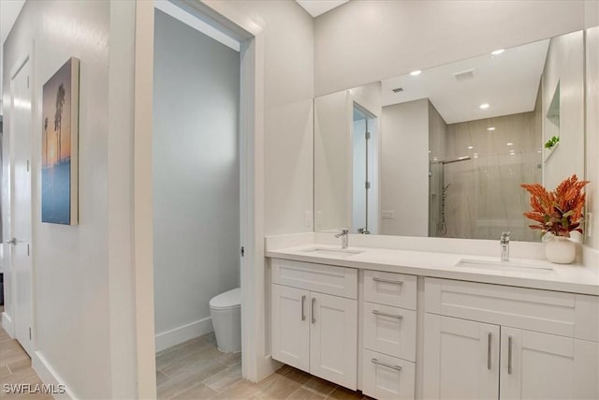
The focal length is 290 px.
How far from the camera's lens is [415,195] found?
6.91 feet

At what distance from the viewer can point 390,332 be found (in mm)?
1558

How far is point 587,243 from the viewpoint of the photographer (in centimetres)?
143

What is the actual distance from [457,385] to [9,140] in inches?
155

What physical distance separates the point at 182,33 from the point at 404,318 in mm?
2897

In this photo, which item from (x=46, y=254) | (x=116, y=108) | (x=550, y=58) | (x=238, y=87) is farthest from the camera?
(x=238, y=87)

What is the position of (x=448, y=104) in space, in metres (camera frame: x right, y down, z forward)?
(1.00, -0.64, 1.96)

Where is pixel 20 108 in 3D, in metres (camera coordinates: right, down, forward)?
(-2.35, -0.77, 2.46)

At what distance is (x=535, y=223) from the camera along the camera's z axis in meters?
1.68

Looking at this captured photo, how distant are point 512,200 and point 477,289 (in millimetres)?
733

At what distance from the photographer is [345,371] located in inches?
66.9

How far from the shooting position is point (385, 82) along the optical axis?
86.3 inches

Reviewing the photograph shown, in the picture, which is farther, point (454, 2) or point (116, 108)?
point (454, 2)

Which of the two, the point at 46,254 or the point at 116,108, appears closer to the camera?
the point at 116,108

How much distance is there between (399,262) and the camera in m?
1.60

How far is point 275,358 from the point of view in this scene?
6.60 ft

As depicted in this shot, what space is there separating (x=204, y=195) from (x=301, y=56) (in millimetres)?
1519

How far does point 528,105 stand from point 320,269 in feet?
5.13

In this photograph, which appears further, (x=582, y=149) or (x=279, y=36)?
(x=279, y=36)

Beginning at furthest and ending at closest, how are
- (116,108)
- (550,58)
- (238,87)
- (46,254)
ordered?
(238,87), (46,254), (550,58), (116,108)

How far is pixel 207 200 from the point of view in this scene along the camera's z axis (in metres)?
2.82

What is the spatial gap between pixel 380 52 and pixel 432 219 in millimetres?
1296

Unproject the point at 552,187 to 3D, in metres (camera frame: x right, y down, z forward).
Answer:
(1.39, -0.07, 1.60)
